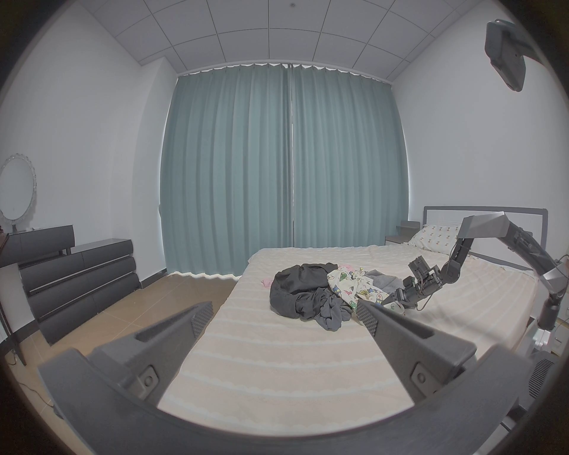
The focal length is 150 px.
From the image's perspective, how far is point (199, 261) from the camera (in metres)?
1.78

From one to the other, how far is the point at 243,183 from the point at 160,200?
111.9 centimetres

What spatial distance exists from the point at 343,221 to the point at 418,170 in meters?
1.26

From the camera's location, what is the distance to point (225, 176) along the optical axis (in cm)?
167.1

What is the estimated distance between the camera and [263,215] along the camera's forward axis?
1.73 metres

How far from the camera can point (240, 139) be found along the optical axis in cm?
162.3

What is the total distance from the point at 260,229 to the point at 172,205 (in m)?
1.17

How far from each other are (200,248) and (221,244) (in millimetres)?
296

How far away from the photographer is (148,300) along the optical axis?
1094mm

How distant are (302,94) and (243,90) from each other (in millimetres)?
760

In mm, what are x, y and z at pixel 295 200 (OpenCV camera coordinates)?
(141, -303, 1717)

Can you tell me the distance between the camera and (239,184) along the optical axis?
5.535 feet

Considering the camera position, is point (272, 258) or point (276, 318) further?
point (272, 258)

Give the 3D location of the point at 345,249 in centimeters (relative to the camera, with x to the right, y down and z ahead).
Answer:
(58.8, 21.6, 139.6)

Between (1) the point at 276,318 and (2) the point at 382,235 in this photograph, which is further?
(2) the point at 382,235

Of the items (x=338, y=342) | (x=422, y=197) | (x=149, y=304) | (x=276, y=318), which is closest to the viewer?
(x=338, y=342)

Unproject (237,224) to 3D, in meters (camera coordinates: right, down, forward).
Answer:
(-0.536, -0.029, 1.739)

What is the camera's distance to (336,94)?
160.4 centimetres

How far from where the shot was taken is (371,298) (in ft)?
1.60

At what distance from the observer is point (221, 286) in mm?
1592

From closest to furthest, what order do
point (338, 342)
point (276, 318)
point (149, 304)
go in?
1. point (338, 342)
2. point (276, 318)
3. point (149, 304)

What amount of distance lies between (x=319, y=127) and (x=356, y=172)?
0.72m

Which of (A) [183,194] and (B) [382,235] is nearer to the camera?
(A) [183,194]
